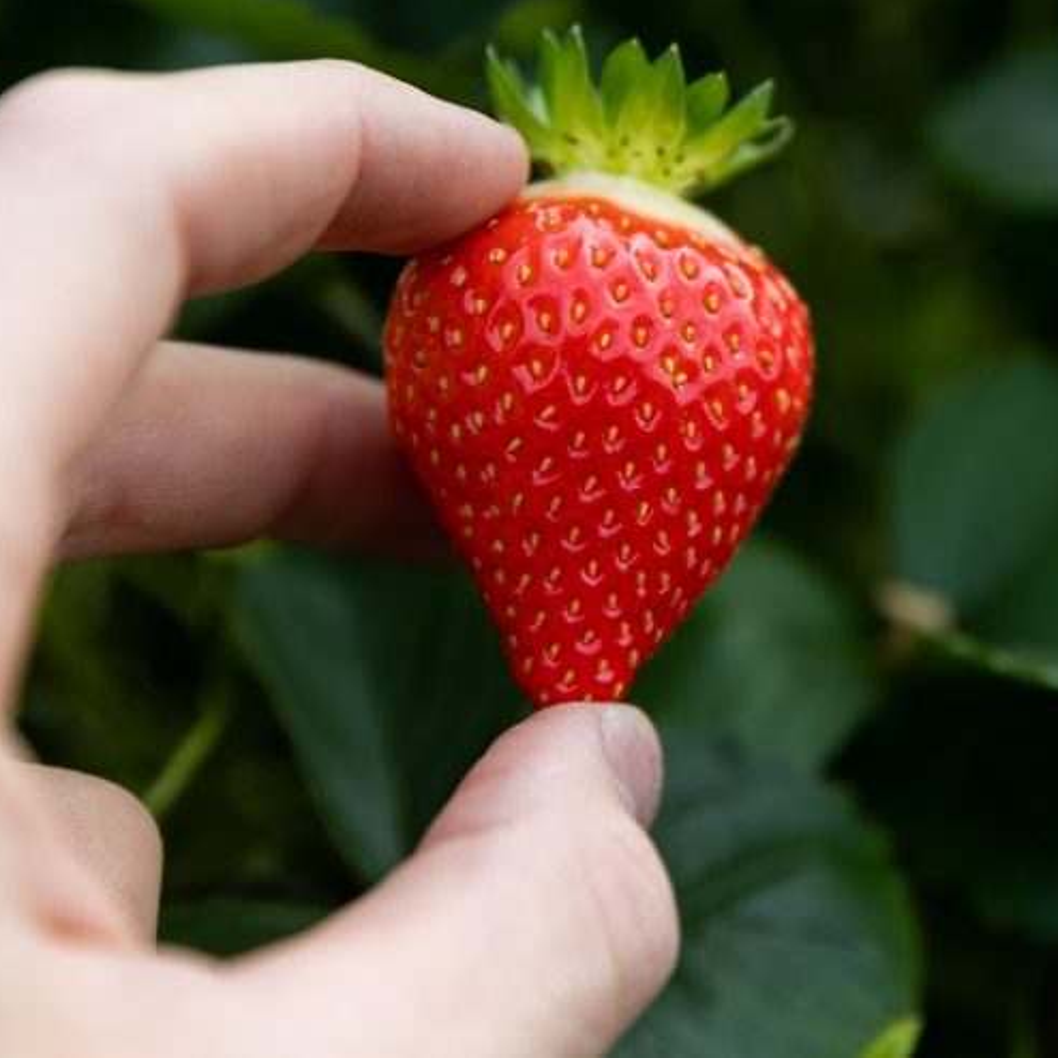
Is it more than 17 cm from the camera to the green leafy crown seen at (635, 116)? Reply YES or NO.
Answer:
YES
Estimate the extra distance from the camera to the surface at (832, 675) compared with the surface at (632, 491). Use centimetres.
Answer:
By about 7 cm.
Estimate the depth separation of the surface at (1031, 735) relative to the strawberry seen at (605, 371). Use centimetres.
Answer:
7 cm, approximately.
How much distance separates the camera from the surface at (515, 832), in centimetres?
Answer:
I'd say 22 cm.
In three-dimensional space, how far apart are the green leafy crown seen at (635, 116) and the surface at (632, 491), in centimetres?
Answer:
Looks like 3 cm.
